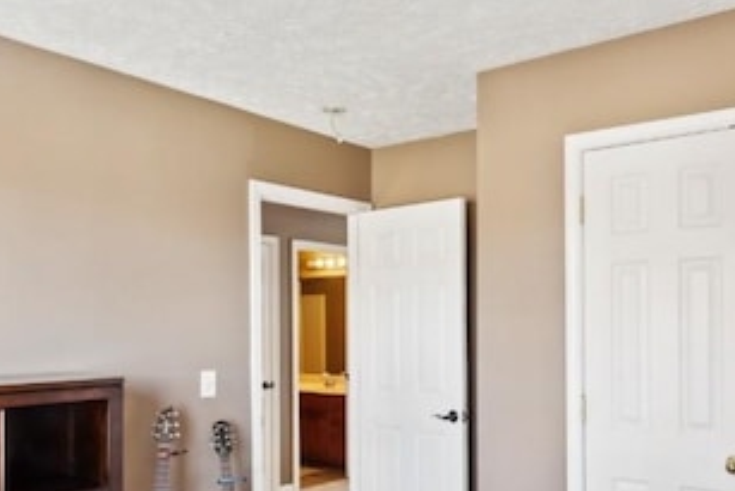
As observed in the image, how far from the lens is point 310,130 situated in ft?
13.2

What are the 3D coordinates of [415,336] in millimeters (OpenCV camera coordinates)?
(271, 501, 3901)

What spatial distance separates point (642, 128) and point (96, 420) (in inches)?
86.1

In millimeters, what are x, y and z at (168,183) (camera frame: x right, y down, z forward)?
(-868, -263, 3384)

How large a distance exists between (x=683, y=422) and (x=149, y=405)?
219 centimetres

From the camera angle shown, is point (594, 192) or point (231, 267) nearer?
point (594, 192)

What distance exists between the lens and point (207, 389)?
3415 mm

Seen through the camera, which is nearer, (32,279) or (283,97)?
(32,279)

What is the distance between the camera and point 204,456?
3.36 m

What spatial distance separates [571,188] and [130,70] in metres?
1.85

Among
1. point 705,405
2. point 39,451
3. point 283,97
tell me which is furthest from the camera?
point 283,97

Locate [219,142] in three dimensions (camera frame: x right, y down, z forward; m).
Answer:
(-0.69, -0.47, 3.60)

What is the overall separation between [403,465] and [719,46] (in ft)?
8.50

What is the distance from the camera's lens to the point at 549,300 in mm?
2743

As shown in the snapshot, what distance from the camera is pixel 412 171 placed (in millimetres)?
4209

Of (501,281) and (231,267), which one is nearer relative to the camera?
(501,281)

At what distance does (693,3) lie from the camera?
235cm

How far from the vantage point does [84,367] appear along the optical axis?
2994 mm

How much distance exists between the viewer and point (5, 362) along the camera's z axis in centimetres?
276

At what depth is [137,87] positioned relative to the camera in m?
3.30

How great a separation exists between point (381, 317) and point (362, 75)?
4.87ft

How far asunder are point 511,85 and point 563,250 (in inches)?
28.1

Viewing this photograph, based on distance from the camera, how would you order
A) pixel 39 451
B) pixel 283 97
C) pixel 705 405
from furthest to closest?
pixel 283 97 > pixel 39 451 > pixel 705 405
